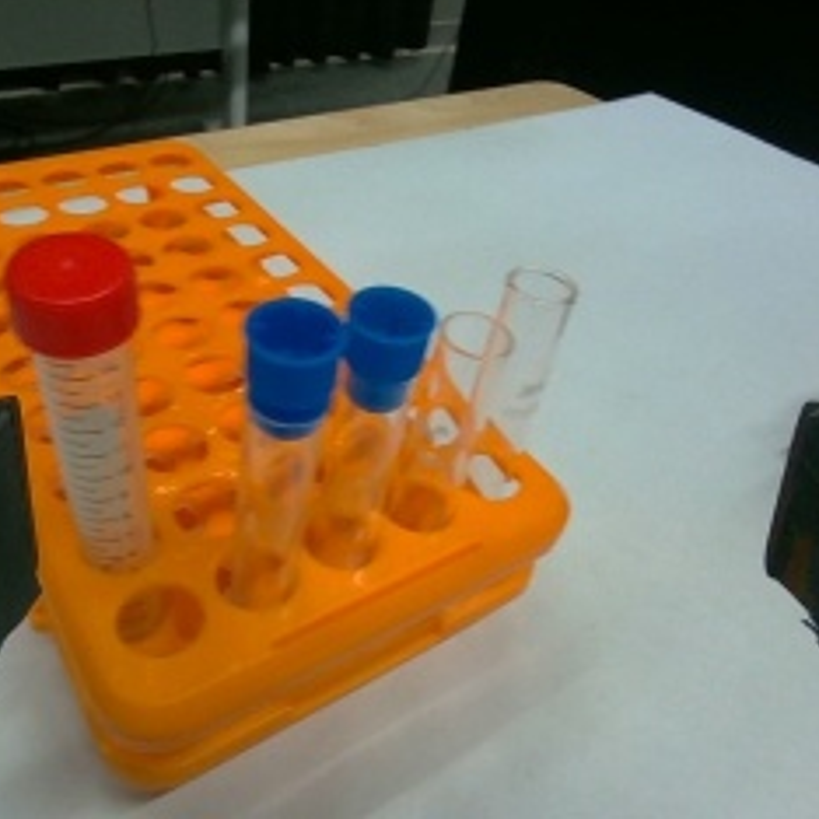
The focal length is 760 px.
Prompt: For my lab report, what is the width of the red cap? Reply in plain English.
Response: I'd say 0.7 inches.

Prompt: How far is the red cap at column 68, row 274 from the blue-capped tube at column 295, row 330? Reply in plain English.
Response: approx 1.5 inches

Prompt: Guess how far the red cap is from the lens. Reply in plain English.
Response: I'd estimate 4.7 inches.

